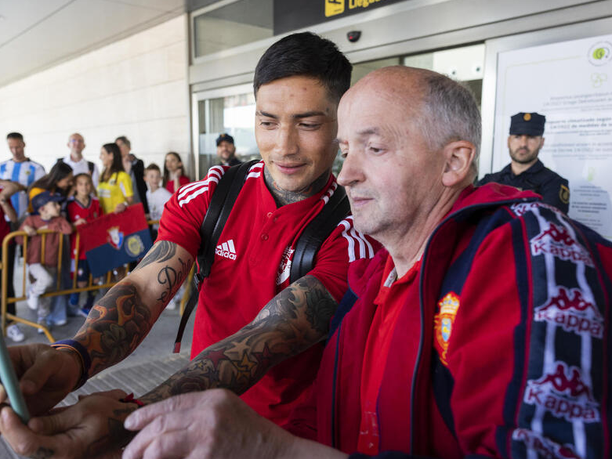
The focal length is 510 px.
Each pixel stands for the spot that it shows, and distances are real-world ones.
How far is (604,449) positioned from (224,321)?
3.52 feet

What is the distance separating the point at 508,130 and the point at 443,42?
972 mm

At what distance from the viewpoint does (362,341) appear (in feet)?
3.79

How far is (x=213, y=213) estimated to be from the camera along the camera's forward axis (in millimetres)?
1602

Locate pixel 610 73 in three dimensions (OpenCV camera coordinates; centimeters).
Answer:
(202, -104, 355)

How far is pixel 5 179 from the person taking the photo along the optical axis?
6392mm

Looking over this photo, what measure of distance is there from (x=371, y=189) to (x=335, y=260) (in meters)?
0.38

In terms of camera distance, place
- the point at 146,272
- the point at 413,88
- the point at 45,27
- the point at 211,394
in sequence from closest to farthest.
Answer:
the point at 211,394
the point at 413,88
the point at 146,272
the point at 45,27

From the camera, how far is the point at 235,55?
266 inches

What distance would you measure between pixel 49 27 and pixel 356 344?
908 centimetres

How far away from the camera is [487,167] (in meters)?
4.33

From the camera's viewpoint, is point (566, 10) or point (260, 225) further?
point (566, 10)

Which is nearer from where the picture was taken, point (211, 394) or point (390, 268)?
point (211, 394)

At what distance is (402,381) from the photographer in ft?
3.10

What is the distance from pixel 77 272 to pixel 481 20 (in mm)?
4348

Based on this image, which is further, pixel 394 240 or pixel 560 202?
pixel 560 202

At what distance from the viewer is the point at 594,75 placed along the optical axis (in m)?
3.62

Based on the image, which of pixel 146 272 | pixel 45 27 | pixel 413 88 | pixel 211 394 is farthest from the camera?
pixel 45 27

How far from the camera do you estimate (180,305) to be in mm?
6280

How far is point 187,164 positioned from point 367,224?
707 centimetres

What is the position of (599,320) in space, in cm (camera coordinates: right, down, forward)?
(42, 13, 76)

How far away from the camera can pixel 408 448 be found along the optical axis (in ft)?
3.02

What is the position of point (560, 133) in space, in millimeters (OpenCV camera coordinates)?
(1837, -694, 3837)
